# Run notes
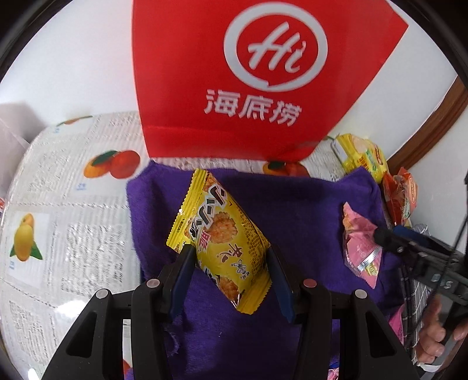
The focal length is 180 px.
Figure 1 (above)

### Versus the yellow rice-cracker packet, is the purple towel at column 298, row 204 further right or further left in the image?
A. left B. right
B

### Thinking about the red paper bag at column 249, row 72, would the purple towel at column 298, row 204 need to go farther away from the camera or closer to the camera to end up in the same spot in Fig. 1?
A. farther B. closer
B

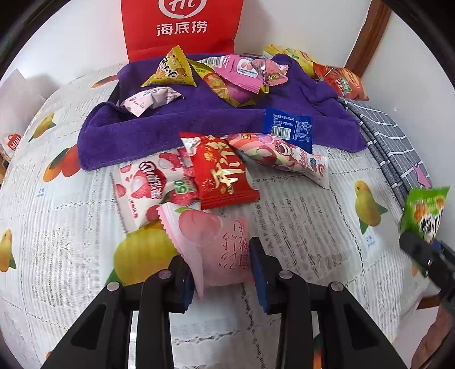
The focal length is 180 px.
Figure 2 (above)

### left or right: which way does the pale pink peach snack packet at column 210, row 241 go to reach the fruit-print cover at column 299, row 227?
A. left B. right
B

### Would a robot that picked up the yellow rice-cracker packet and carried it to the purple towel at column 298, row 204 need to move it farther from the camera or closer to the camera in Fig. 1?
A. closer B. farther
B

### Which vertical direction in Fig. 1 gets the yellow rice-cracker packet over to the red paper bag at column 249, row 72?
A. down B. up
B

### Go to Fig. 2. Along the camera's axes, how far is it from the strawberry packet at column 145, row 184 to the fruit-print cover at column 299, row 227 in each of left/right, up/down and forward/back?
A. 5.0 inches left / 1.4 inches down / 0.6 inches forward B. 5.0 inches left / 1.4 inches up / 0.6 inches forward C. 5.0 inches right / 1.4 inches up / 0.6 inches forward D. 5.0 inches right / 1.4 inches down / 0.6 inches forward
D

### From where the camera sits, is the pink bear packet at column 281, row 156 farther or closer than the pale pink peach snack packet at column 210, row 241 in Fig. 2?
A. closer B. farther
B

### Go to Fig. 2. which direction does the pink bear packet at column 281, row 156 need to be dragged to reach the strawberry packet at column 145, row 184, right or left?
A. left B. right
A

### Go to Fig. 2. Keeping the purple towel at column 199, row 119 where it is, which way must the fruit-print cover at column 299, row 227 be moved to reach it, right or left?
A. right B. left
B

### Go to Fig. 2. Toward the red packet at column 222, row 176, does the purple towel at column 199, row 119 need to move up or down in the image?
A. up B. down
B

